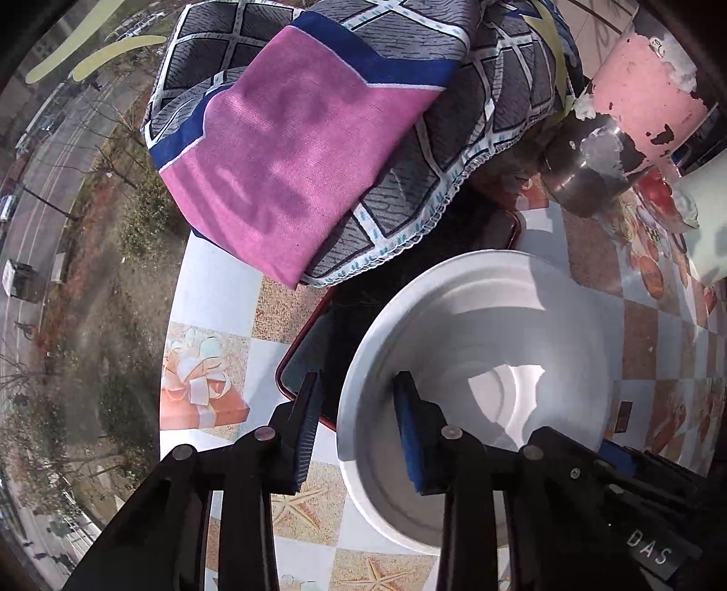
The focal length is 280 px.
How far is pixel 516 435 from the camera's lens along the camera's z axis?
12.6 centimetres

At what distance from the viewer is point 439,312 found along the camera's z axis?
10.5 centimetres

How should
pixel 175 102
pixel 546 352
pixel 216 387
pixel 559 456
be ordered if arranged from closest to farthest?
pixel 559 456
pixel 175 102
pixel 546 352
pixel 216 387

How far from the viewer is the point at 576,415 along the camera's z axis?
10.1 cm

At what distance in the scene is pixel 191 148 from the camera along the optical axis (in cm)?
7.4

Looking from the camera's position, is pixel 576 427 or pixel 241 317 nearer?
pixel 576 427

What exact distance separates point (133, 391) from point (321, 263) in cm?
129.2

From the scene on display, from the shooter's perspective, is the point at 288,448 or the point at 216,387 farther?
the point at 216,387

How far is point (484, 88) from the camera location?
0.247ft

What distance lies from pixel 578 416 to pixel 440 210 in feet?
0.395

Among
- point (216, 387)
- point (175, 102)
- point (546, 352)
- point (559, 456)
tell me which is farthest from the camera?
point (216, 387)

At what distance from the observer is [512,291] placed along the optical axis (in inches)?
4.11

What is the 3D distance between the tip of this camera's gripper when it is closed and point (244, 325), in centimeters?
7.3

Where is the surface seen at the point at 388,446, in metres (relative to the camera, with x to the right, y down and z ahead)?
(0.013, 0.056, 0.104)

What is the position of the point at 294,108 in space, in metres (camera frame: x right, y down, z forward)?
(-0.018, -0.058, 0.064)

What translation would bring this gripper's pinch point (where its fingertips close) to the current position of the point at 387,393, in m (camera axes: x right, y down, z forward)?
(0.012, -0.002, -0.026)

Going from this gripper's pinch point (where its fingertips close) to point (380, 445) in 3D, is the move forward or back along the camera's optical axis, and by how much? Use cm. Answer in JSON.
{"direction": "back", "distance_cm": 2.9}

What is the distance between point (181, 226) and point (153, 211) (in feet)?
0.835

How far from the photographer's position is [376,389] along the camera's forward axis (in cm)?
9.9

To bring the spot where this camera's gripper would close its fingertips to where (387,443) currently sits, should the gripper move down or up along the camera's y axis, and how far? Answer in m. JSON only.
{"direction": "down", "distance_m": 0.020}

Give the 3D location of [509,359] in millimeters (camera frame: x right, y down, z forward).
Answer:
(79, 26, 128)

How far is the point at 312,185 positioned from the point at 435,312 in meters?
0.064

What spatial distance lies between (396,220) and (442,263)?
0.077 feet

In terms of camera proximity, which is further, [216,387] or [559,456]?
[216,387]

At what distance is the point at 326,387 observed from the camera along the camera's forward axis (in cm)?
13.8

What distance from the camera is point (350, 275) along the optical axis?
11.1 centimetres

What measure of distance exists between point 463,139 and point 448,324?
7.7 cm
